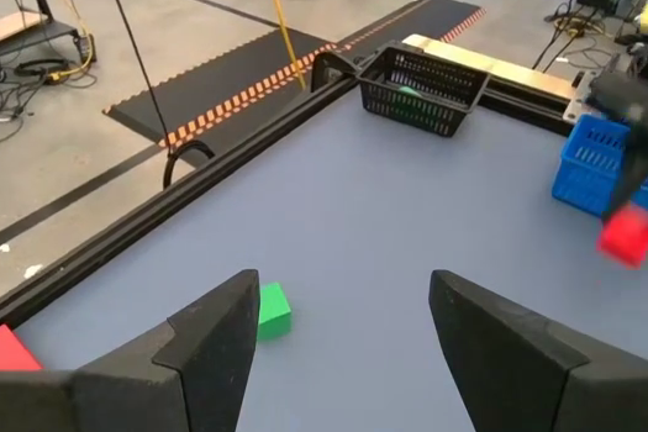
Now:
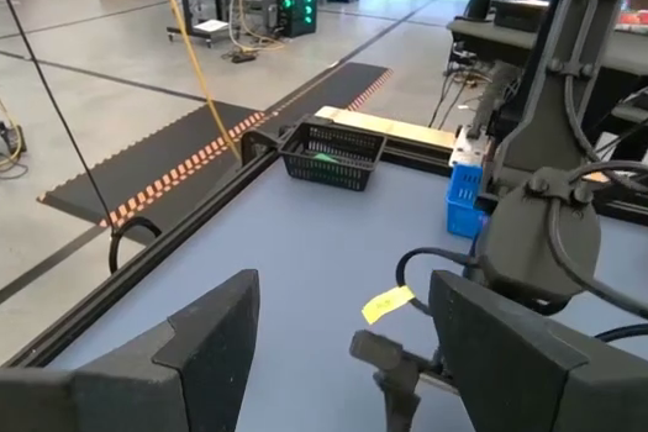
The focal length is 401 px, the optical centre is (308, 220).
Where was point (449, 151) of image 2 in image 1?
[565, 101]
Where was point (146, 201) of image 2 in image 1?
[205, 126]
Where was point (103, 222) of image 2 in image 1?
[161, 142]
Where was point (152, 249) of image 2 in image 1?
[197, 176]
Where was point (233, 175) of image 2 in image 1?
[301, 101]
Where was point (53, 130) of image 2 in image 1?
[123, 42]
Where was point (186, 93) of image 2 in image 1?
[258, 16]
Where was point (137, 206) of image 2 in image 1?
[196, 130]
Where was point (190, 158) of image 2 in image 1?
[254, 86]
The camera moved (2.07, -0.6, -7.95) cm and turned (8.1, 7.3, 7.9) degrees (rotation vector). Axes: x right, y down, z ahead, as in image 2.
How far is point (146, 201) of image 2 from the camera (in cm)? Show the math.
Same point in image 1: (205, 126)
Lens distortion: small
Without the rotation = (205, 126) rotated by (-8.1, -7.3, -7.9) degrees = (143, 200)
Shift in x = 143 - 146 = -3 px, too small to triangulate
Depth by eye ≈ 203.8 cm
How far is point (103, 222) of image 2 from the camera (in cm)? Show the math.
Same point in image 1: (161, 142)
Lens distortion: small
Without the rotation = (161, 142) rotated by (-8.1, -7.3, -7.9) degrees = (97, 222)
Shift in x = 97 - 103 = -6 px, too small to triangulate
Depth by eye ≈ 192.5 cm
